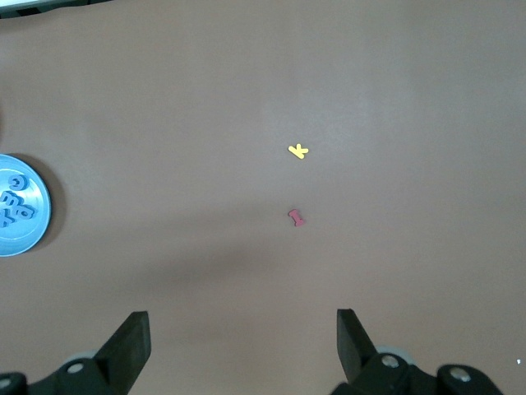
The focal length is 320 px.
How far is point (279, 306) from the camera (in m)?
0.63
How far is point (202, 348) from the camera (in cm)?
64.4
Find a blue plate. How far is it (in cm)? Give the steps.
Location: (25, 197)
Opposite edges: (25, 163), (25, 251)
Span in pixels = 251 − 163 = 88 px
True span ≈ 16.9 cm
Distance = focal length × true span ÷ span in pixels = 320 × 16.9 ÷ 88 = 61.5 cm
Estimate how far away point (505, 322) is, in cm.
61.8
